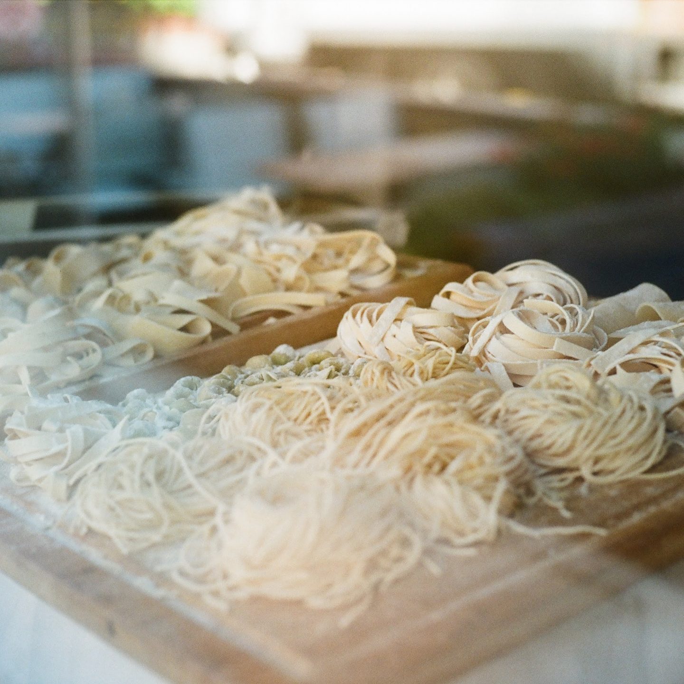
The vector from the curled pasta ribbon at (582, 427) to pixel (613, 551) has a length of 0.069m.
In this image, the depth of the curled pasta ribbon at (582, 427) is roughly 0.752m.
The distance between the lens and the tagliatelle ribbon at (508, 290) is 0.907m.
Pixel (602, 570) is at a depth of 0.711m.
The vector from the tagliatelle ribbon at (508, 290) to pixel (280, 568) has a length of 0.293m.
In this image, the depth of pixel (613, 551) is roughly 0.716m.
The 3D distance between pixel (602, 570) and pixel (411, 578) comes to 0.096m.
